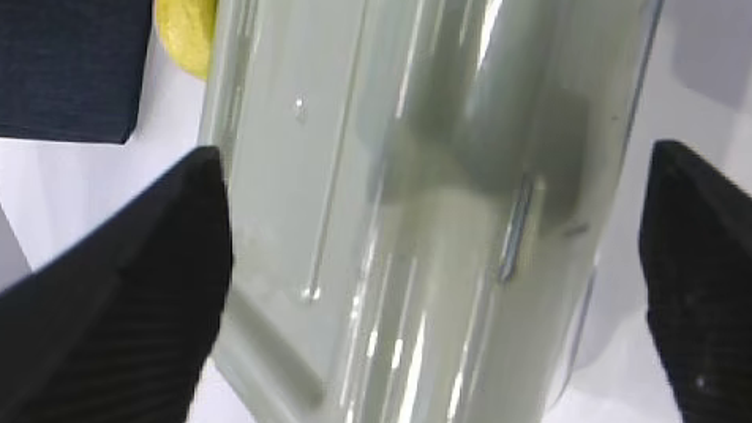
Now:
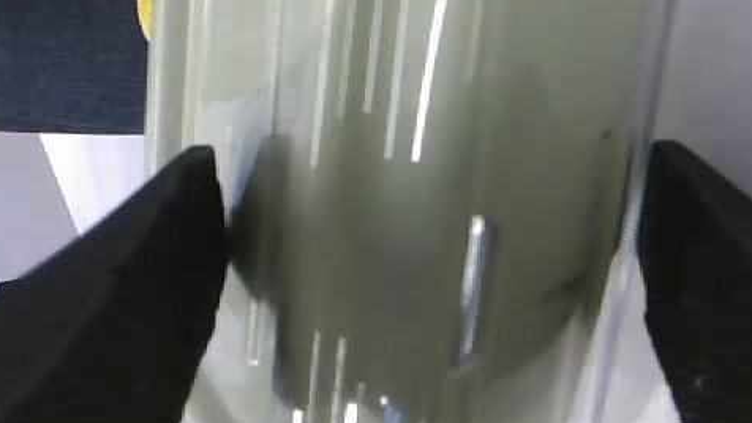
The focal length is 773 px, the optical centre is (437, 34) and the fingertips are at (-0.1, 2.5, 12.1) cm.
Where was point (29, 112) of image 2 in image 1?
[11, 117]
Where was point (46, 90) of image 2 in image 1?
[30, 96]
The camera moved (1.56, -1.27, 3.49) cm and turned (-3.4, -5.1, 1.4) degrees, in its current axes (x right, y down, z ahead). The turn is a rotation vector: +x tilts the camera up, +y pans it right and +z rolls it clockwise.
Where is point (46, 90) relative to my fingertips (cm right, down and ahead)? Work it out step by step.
Match in image 1: (30, 96)
Lens distortion: small
With the camera's turn undone = (30, 96) rotated by (3.4, 5.1, -1.4) degrees = (116, 57)
Parallax in x = 116 − 46 = 70 px
Pixels from centre = 116 − 437 = -321 px
Depth = (focal length × move right − pixels from centre × move ahead) / parallax = (773 × 1.56 − (-321) × 3.49) / 70 = (1205.88 − (-1120.29)) / 70 = 2326.17 / 70 = 33.2 cm
Right of the camera = (x − centre x) × depth / focal length = (46 − 437) × 33.2 / 773 = -16.8 cm
Down from the camera = (y − centre y) × depth / focal length = (90 − 34) × 33.2 / 773 = 2.4 cm
Offset = (right, down, depth) − fingertips = (-16.8, 2.4, 33.2) − (-0.1, 2.5, 12.1) = (-16.7, -0.1, 21.1) cm
Between the fingers? no
